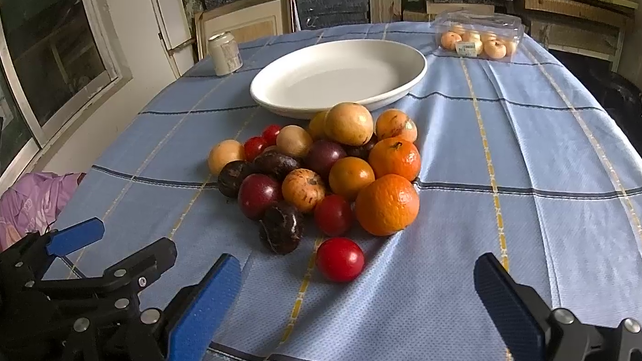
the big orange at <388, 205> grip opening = 5 centimeters
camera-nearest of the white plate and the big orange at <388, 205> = The big orange
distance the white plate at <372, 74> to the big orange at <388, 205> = 29 centimeters
